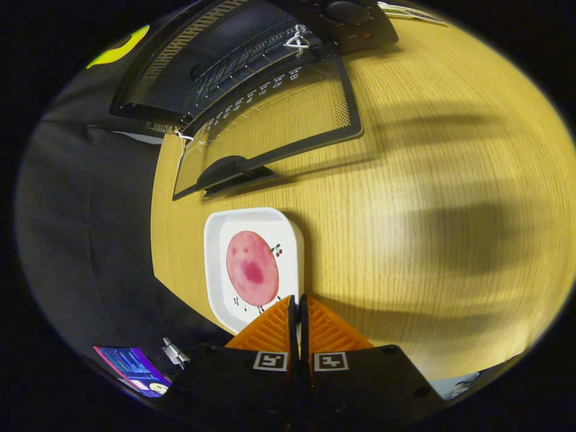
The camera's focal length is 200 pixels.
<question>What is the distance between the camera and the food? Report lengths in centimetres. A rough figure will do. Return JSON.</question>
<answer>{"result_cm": 18}</answer>
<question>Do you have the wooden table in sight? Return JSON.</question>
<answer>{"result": true}</answer>
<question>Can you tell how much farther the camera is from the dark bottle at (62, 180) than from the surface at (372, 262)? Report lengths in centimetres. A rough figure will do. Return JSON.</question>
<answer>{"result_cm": null}</answer>
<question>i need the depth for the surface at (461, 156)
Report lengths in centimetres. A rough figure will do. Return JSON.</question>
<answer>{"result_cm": 8}</answer>
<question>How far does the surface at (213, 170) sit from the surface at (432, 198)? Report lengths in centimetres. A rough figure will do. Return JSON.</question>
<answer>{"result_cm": 18}</answer>
